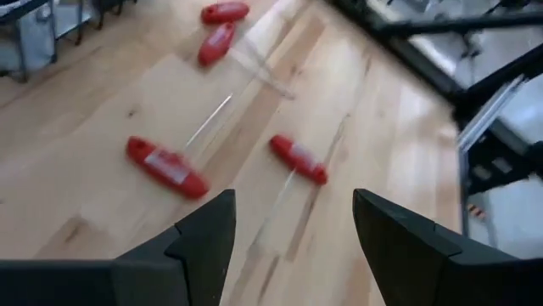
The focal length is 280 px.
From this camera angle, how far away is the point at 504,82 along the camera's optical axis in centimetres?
49.3

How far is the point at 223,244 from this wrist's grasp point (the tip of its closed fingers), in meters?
0.04

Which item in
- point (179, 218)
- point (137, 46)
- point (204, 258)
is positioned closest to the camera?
point (204, 258)

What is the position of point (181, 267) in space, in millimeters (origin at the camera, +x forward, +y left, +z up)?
(56, 19, -23)

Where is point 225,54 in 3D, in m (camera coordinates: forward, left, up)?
(0.332, 0.058, 0.121)

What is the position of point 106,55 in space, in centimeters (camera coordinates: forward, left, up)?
(26.0, 15.9, 9.5)

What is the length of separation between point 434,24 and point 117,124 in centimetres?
52.0

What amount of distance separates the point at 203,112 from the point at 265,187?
99 mm

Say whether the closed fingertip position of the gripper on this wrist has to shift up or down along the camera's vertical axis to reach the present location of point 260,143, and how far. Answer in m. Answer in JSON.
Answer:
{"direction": "up", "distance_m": 0.032}

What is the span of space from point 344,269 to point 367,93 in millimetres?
281

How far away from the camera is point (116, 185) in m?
0.22

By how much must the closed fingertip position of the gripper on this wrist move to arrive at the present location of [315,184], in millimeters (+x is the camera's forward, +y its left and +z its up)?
(199, -37, -14)

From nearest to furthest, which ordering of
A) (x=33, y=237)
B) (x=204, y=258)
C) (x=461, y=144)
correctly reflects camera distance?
(x=204, y=258)
(x=33, y=237)
(x=461, y=144)

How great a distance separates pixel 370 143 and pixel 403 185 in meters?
0.07

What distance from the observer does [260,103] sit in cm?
32.5

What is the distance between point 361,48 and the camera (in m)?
0.50

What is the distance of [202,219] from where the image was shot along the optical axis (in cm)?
7.7

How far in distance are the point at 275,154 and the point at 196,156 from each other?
86 millimetres

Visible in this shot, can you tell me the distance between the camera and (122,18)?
11.31 inches

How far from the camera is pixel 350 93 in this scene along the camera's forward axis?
418 millimetres

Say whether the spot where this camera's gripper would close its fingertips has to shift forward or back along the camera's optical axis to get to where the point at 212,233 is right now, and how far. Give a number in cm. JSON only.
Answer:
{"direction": "back", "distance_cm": 3.5}

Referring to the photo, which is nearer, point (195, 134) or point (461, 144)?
point (195, 134)

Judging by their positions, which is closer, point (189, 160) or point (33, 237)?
point (33, 237)

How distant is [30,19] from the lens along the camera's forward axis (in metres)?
0.20

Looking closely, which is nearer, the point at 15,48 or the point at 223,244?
the point at 223,244

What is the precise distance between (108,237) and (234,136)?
14.4cm

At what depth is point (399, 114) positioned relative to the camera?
457mm
